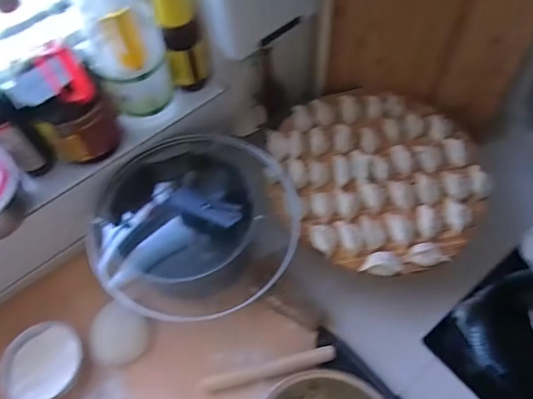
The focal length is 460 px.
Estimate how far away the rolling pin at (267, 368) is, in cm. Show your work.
Endpoints: (199, 388), (336, 352)
Real span: about 22.2 cm
Span in the image = sqrt((336 - 199)^2 + (388 - 352)^2) = 142 px
Depth = focal length * real span / span in the image = 460 * 22.2 / 142 = 71.9 cm
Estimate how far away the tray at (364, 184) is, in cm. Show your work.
Endpoints: (266, 149), (475, 149)
Real span: about 36.9 cm
Span in the image = 475 - 266 = 209 px
Depth = focal length * real span / span in the image = 460 * 36.9 / 209 = 81.2 cm
